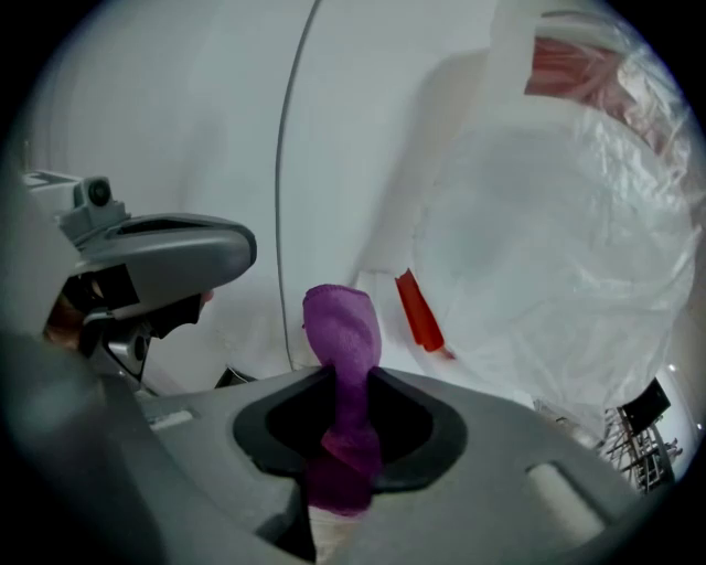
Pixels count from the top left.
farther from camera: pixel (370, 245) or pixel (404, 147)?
pixel (370, 245)
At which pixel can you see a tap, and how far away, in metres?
This photo doesn't show any tap.
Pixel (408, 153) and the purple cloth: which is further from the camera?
pixel (408, 153)
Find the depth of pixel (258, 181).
0.234 meters
